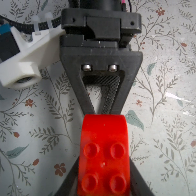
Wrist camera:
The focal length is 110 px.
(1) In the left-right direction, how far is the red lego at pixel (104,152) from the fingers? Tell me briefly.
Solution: Just about 0.1 cm to the right.
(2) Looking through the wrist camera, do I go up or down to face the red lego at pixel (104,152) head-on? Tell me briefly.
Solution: Head up to aim at the red lego at pixel (104,152).
